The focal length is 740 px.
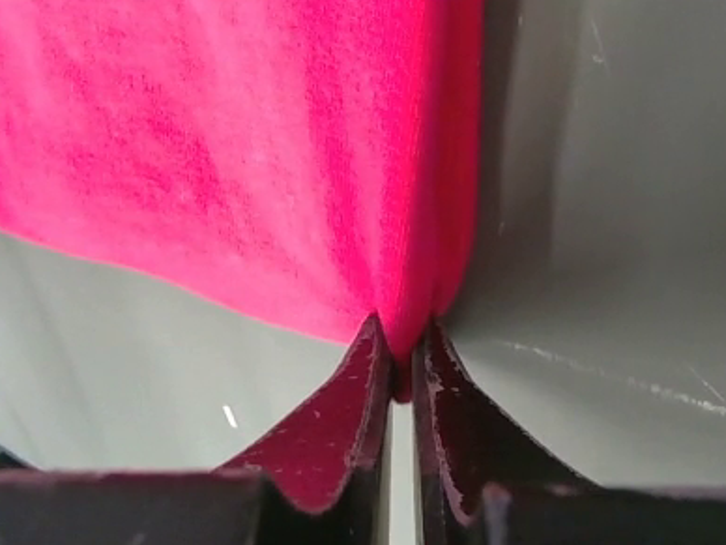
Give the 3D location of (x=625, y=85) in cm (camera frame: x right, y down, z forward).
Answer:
(3.7, -2.7, 10.0)

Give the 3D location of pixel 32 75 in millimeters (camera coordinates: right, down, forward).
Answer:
(-76, -45, 173)

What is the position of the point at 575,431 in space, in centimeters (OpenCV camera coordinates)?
(4.2, 3.1, 14.4)

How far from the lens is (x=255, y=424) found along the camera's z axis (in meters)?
0.222

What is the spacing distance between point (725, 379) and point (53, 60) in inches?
5.97

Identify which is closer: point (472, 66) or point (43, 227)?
point (472, 66)

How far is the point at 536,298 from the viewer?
132 millimetres

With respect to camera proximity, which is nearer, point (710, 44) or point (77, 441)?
point (710, 44)

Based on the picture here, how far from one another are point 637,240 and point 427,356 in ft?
0.125

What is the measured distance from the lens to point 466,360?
15.2 centimetres

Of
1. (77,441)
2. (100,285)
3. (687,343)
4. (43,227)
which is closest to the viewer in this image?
(687,343)

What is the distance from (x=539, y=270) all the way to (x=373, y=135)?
0.038 meters

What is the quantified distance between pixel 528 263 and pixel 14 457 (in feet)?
1.204

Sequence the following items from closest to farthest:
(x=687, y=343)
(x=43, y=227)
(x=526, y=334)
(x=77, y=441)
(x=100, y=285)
(x=687, y=343)
(x=526, y=334)
(x=43, y=227)
(x=100, y=285)
(x=77, y=441)

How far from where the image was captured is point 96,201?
180 mm

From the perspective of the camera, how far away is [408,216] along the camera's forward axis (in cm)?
12.2

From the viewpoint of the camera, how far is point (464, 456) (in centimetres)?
8.1

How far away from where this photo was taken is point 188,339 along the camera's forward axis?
0.220 metres

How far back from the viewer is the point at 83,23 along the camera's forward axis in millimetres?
155

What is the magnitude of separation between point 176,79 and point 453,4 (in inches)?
2.56

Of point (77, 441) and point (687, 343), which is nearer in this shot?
point (687, 343)

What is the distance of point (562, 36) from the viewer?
4.04 inches
